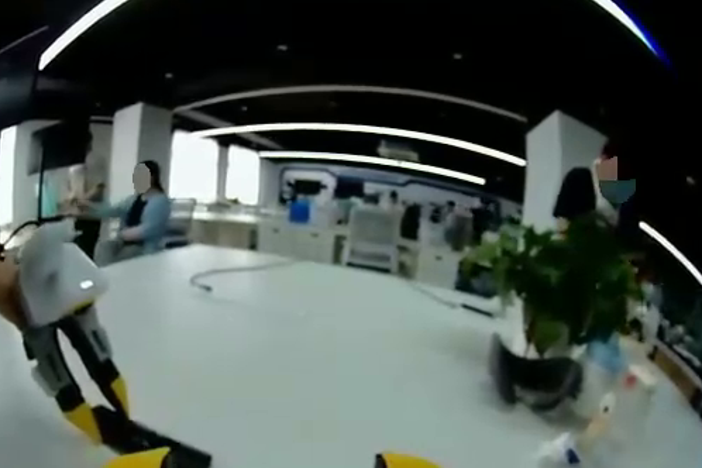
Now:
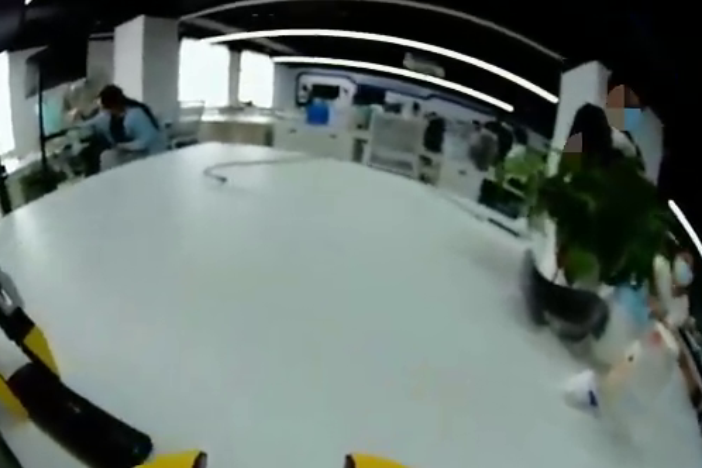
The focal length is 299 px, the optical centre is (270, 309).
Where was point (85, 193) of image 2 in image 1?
hidden
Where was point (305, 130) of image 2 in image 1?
[287, 229]
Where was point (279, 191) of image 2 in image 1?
[262, 299]
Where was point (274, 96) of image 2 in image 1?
[259, 193]
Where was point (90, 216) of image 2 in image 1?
hidden
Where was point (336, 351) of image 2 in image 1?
[311, 454]
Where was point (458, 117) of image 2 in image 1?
[434, 200]
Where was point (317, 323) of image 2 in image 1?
[295, 430]
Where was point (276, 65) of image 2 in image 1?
[262, 160]
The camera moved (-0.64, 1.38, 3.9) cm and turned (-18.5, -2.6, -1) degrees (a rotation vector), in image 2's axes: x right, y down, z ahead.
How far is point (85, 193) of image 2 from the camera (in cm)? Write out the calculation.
Match in image 1: hidden, so can't triangulate
Depth by eye ≈ 61.4 cm
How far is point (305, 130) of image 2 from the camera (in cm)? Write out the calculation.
Match in image 1: (287, 229)
Lens distortion: too large to triangulate
Depth by eye ≈ 231.0 cm
